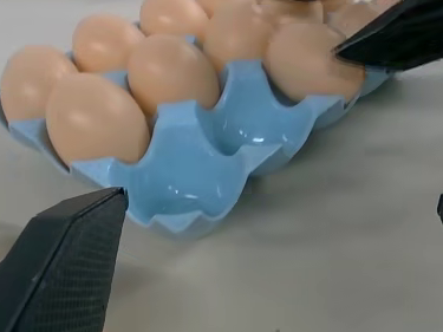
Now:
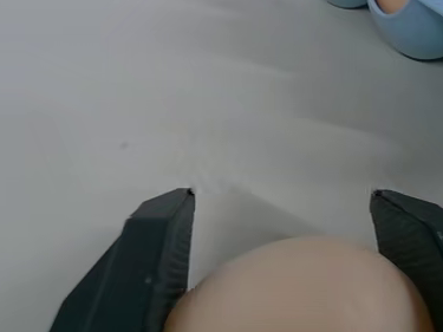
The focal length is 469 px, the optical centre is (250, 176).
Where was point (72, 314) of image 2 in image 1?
on the gripper
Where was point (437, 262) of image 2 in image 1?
on the gripper
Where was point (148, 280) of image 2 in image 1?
on the gripper
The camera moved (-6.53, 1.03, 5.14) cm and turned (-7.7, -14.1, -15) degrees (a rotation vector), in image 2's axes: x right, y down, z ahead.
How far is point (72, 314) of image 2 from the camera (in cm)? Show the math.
In image 1: it moves with the camera, so can't triangulate
Depth ~ 6.2 cm
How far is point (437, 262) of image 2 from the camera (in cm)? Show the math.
In image 1: it moves with the camera, so can't triangulate
Depth ~ 6.9 cm
